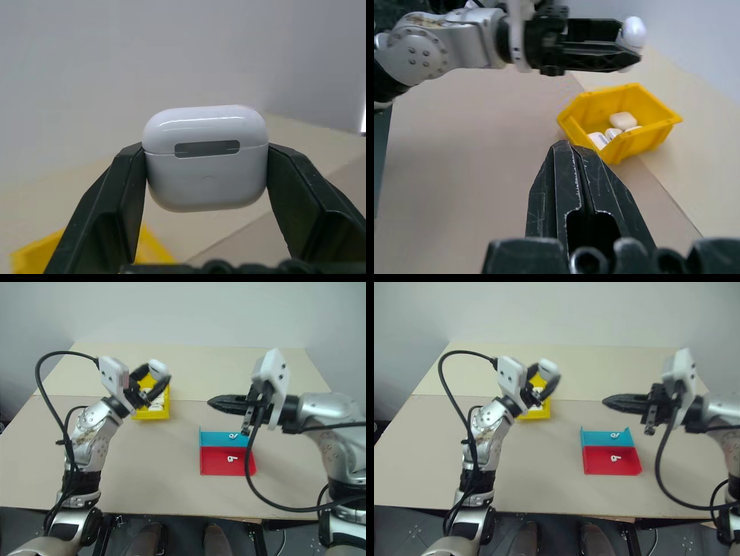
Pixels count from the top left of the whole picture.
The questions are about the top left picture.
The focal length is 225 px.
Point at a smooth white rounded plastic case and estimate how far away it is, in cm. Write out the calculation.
Pixel: (205, 157)
Edge pixels: (146, 162), (267, 154)
Size in the image = √((267 - 146)² + (162 - 154)²) = 121 px
Actual size ≈ 4.7 cm
Distance from the camera = focal length · actual size / size in the image = 225 · 4.7 / 121 = 8.7 cm
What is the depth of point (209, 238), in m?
0.32
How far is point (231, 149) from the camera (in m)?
0.09
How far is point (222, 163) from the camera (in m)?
0.09
